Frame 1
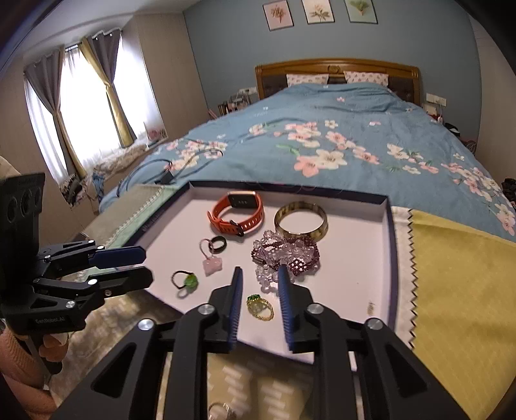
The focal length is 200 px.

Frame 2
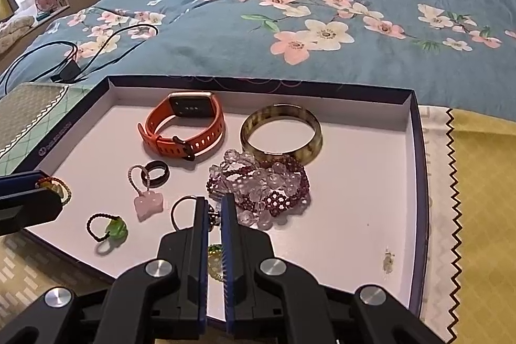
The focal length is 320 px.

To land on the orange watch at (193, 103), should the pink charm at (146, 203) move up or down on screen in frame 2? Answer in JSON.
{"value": "up"}
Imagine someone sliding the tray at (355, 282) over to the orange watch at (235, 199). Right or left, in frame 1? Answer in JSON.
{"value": "left"}
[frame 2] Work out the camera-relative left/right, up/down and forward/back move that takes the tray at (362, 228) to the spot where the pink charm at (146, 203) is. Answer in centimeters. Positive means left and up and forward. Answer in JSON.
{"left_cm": 13.6, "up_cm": 0.8, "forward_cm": 4.7}
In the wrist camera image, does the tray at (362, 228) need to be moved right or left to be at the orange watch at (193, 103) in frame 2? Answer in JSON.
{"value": "left"}
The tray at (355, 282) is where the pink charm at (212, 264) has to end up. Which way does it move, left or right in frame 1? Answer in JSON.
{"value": "right"}
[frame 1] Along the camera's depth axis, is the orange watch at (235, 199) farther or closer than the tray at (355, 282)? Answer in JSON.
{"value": "farther"}
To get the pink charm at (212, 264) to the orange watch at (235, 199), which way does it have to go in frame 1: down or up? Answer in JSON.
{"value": "up"}
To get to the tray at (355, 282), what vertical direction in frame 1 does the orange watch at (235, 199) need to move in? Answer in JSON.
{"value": "down"}
